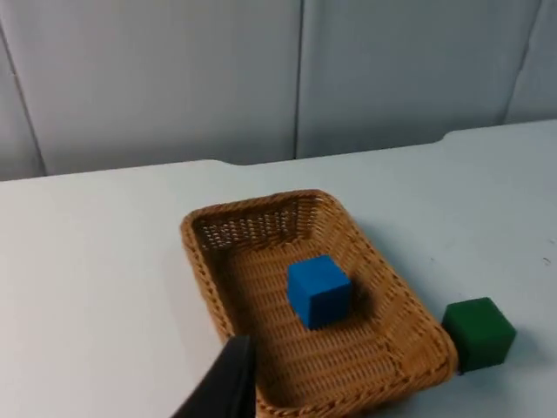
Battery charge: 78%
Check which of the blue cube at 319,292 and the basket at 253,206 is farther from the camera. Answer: The basket.
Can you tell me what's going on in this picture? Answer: A brown woven basket with a blue cube inside sits on a white table, with a green cube just outside it and a grey panelled surface behind.
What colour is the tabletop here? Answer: The tabletop is white.
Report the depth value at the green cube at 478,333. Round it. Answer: 52 centimetres.
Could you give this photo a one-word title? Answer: Basket
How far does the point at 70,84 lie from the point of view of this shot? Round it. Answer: 76 centimetres.
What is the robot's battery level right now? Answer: It's at 78%.
